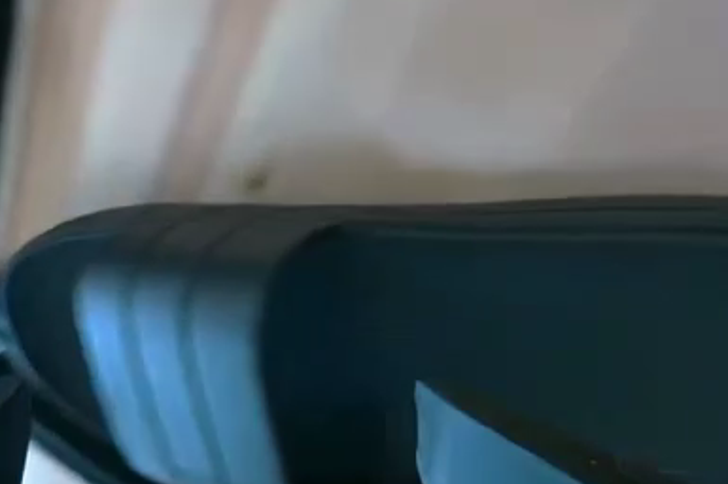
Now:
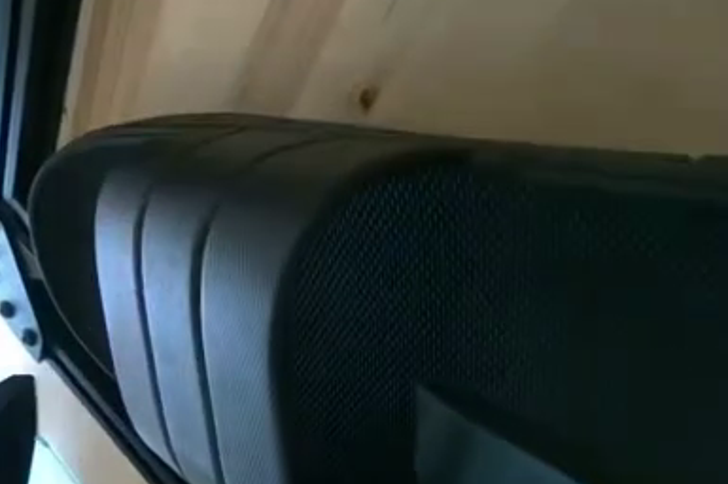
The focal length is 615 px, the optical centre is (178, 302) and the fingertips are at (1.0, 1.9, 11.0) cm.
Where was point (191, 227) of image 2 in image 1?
[174, 303]
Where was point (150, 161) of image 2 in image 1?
[116, 254]
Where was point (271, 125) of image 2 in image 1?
[207, 214]
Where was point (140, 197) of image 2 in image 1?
[117, 282]
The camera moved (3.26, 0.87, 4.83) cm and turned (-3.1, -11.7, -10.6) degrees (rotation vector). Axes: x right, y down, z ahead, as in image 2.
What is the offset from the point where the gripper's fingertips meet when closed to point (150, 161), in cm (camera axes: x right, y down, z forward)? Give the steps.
Same point in image 1: (116, 254)
Lens distortion: small
With the camera's turn undone = (116, 254) rotated by (3.1, 11.7, 10.6) degrees = (254, 221)
Shift in x = 254 − 150 = 104 px
Pixels from centre = 254 − 178 = 76 px
Depth = (focal length × move right − pixels from centre × move ahead) ÷ shift = (615 × 3.26 − 76 × 4.83) ÷ 104 = (2004.9 − 367.08) ÷ 104 = 1637.82 ÷ 104 = 15.7 cm
Right of the camera = (x − centre x) × depth ÷ focal length = (150 − 178) × 15.7 ÷ 615 = -0.7 cm
Down from the camera = (y − centre y) × depth ÷ focal length = (161 − 302) × 15.7 ÷ 615 = -3.6 cm
Offset = (right, down, depth) − fingertips = (-0.7, -3.6, 15.7) − (1.0, 1.9, 11.0) = (-1.7, -5.5, 4.7) cm
If I closed now, would that point be between the fingertips? no
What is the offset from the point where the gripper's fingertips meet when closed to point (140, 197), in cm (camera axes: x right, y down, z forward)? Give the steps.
Same point in image 1: (117, 282)
Lens distortion: small
With the camera's turn undone = (117, 282) rotated by (3.1, 11.7, 10.6) degrees = (250, 249)
Shift in x = 250 − 140 = 110 px
Pixels from centre = 250 − 178 = 72 px
Depth = (focal length × move right − pixels from centre × move ahead) ÷ shift = (615 × 3.26 − 72 × 4.83) ÷ 110 = (2004.9 − 347.76) ÷ 110 = 1657.14 ÷ 110 = 15.1 cm
Right of the camera = (x − centre x) × depth ÷ focal length = (140 − 178) × 15.1 ÷ 615 = -0.9 cm
Down from the camera = (y − centre y) × depth ÷ focal length = (197 − 302) × 15.1 ÷ 615 = -2.6 cm
Offset = (right, down, depth) − fingertips = (-0.9, -2.6, 15.1) − (1.0, 1.9, 11.0) = (-1.9, -4.5, 4.1) cm
If I closed now, would that point be between the fingertips? no
